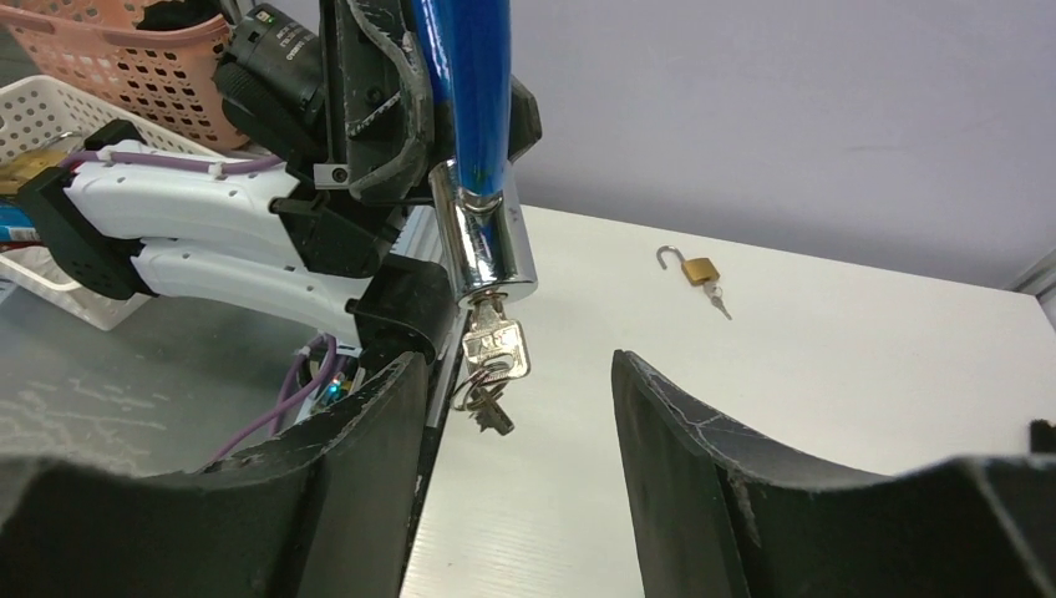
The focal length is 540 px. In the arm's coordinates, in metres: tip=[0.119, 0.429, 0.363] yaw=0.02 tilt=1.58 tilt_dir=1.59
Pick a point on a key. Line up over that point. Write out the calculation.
Key: at (493, 341)
Where the gripper would land: (519, 361)
Gap right in the picture ~ -0.007 m
Gap up in the picture ~ 0.003 m
Picture right, in the arm's axes = (cos(yaw), sin(yaw)) = (cos(0.02), sin(0.02)) = (1.000, 0.020)
Picture up, in the arm's axes = (-sin(yaw), cos(yaw)) = (-0.020, 1.000)
Move = gap right * picture right + gap up * picture up = -0.007 * (1.000, 0.020) + 0.003 * (-0.020, 1.000) = (-0.007, 0.003) m
Goal = tip + move = (0.119, 0.429) + (-0.007, 0.003) = (0.112, 0.432) m
Length of the move = sqrt((-0.007)**2 + 0.003**2) = 0.008 m
Lined up before moving (within 0.02 m)? 0.008 < 0.02, so yes
